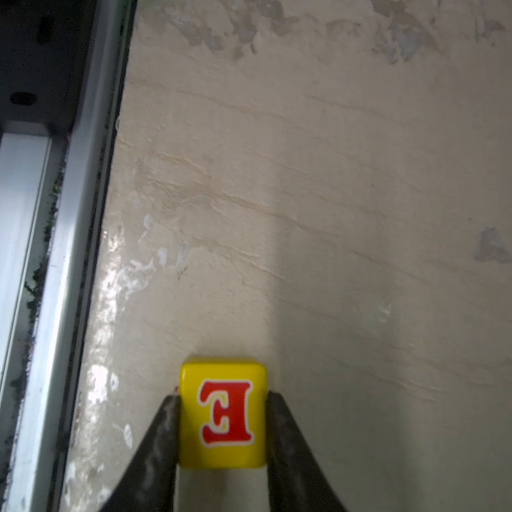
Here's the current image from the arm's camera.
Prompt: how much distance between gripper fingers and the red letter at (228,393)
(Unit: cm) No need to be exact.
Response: 1 centimeter in a straight line.

